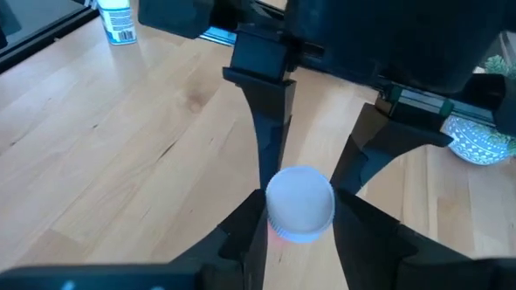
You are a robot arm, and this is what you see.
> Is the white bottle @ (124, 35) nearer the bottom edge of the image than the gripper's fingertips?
No.
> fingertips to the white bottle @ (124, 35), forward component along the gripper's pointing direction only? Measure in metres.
0.345m.
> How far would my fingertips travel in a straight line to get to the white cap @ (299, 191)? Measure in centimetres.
1.0cm.
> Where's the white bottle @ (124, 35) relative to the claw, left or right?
Left.
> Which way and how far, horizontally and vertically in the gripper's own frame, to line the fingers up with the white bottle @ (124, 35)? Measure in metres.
Left: 0.230m, then up: 0.077m.
